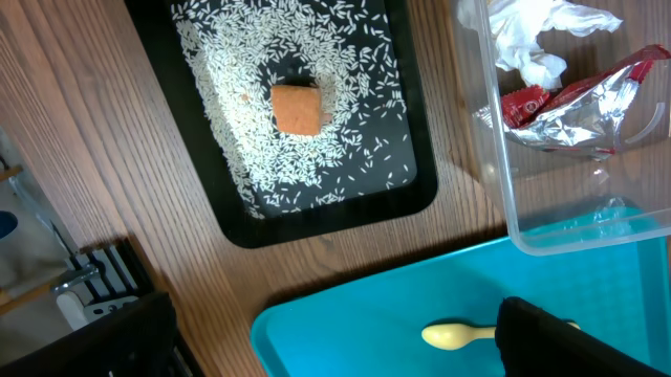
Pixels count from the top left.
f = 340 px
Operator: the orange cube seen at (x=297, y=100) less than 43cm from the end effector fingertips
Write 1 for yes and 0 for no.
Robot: 1
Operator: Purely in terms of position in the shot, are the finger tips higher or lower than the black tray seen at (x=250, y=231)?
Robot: lower
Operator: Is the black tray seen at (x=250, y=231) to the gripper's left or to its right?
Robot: left
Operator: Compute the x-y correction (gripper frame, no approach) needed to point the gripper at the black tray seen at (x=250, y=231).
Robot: left by 8.0cm, then down by 10.2cm
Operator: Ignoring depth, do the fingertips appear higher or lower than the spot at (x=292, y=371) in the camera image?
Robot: higher
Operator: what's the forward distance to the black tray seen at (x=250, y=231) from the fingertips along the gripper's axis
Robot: approx. 19.5cm
